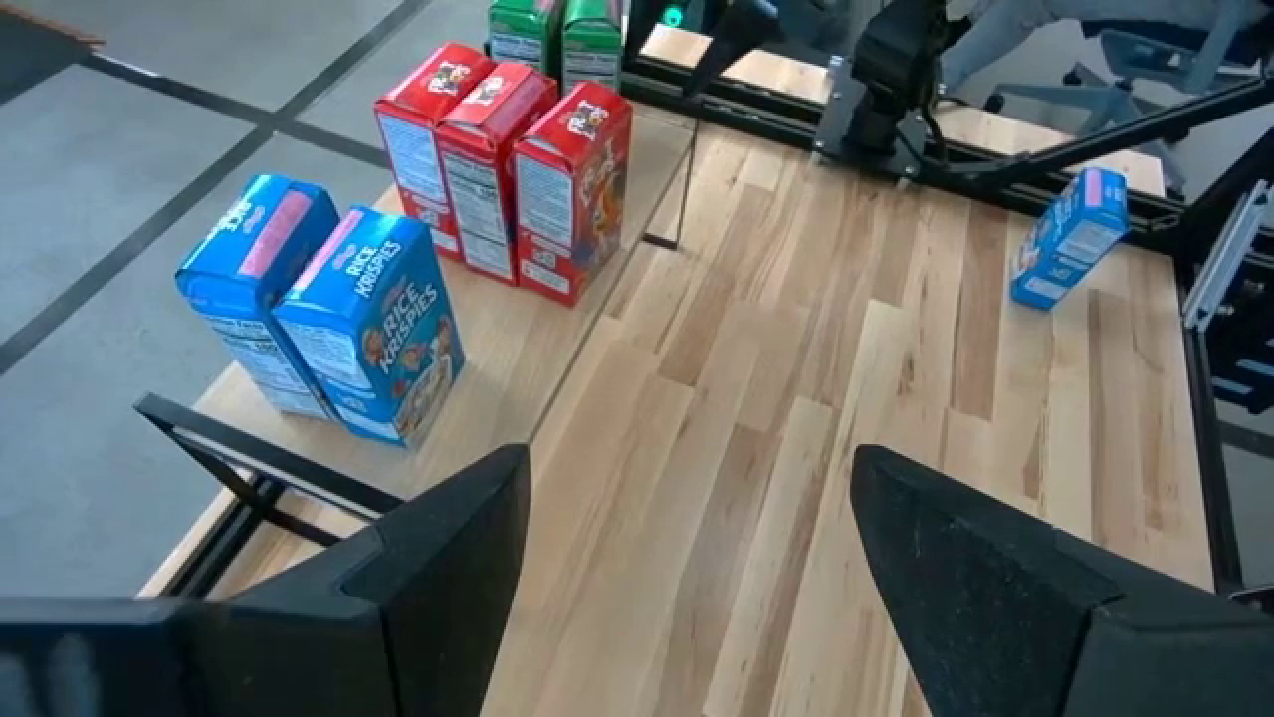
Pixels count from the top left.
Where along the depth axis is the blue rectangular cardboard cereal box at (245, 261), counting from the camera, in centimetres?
29.4cm
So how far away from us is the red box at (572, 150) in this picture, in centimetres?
35.0cm
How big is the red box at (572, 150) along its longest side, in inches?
5.4in
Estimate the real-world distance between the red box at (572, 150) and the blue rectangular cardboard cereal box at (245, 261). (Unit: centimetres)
16.9cm
